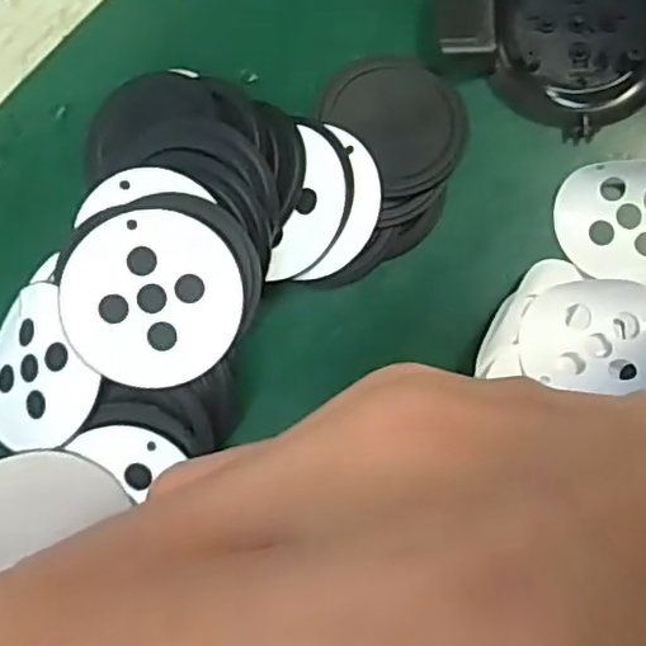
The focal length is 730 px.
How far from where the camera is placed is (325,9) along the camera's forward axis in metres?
0.313

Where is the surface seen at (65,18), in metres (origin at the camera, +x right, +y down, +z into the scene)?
(-0.109, -0.134, 0.330)

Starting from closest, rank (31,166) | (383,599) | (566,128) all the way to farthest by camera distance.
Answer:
(383,599) → (566,128) → (31,166)

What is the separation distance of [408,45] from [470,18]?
0.030 meters

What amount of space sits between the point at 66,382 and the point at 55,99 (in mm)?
125

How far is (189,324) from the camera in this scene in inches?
10.90

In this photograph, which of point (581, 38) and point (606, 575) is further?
point (581, 38)

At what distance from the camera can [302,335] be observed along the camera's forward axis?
0.304m

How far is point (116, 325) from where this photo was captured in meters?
0.281

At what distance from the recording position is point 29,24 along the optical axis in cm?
33.3

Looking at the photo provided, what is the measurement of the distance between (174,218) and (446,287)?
105 millimetres

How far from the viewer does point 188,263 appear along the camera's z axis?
10.80 inches

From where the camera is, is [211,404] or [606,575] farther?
[211,404]

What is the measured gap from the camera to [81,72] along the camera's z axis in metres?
0.331

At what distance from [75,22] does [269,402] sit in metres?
0.185

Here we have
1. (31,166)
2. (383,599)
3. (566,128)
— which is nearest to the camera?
(383,599)

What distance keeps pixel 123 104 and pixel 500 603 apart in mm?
285

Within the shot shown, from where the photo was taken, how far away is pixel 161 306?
0.278m

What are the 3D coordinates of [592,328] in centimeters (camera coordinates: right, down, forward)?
(10.7, 0.2, 27.7)

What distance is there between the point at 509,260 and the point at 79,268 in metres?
0.160

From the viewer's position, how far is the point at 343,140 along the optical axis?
0.942ft

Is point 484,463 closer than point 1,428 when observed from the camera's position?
Yes

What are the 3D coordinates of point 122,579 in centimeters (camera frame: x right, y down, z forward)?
(-1.7, 2.3, 7.6)
